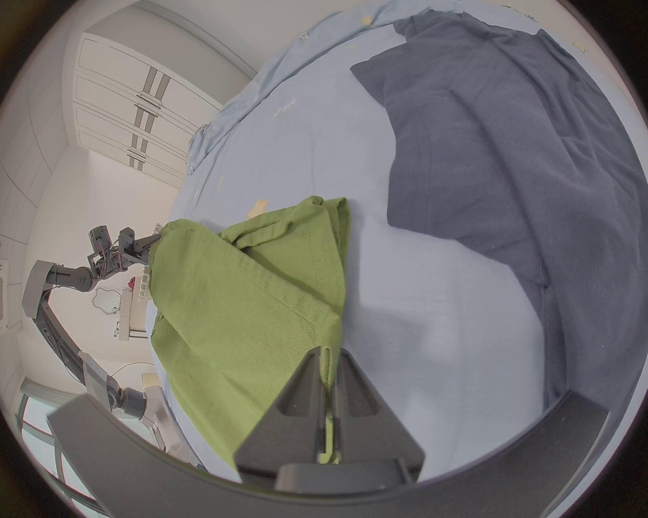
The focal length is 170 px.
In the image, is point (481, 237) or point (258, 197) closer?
point (481, 237)

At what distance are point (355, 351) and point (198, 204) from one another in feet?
1.657

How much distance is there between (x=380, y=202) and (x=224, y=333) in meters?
0.166

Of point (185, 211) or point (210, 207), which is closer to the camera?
point (210, 207)

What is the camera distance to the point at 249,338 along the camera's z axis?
122 mm

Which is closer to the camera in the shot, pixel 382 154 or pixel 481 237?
pixel 481 237

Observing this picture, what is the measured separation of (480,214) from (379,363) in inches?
3.57

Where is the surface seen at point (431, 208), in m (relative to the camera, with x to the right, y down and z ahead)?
(0.056, -0.026, 0.080)

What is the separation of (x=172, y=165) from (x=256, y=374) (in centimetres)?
222.1

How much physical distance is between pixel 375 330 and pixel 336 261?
0.149 ft

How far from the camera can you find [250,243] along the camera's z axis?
15.1cm

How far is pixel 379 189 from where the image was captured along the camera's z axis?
11.0cm

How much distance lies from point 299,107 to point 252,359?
33.8 cm

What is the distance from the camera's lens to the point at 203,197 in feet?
1.251

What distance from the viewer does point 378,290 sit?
0.308ft

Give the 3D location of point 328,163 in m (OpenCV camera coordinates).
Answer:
(0.005, -0.087, 0.146)

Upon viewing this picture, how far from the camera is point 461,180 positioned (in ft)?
0.232

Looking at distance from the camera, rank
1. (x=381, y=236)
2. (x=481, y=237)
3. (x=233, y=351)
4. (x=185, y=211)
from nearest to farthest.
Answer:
(x=481, y=237)
(x=381, y=236)
(x=233, y=351)
(x=185, y=211)

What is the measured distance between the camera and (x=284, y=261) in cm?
12.8

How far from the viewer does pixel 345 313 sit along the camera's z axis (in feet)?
0.329

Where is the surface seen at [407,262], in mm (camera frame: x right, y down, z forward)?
(45, 2, 89)

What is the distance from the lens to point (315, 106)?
0.650 feet

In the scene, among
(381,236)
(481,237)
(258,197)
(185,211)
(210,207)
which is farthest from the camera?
(185,211)
